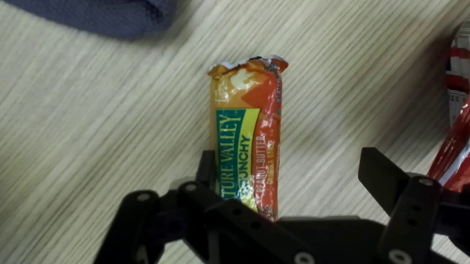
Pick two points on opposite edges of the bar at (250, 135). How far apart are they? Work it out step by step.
Real size ≈ 4.0 cm
Edge pixels: (211, 133), (280, 138)
Size in pixels = √((280 - 211)² + (138 - 133)²) = 69 px
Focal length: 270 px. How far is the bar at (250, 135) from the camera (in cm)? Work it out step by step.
Distance from the camera = focal length · real size / size in pixels = 270 · 4.0 / 69 = 15.7 cm
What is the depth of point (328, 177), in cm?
19.2
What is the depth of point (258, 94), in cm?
14.9
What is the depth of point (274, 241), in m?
0.07
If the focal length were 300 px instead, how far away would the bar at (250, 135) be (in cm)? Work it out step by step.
Distance from the camera = focal length · real size / size in pixels = 300 · 4.0 / 69 = 17.4 cm
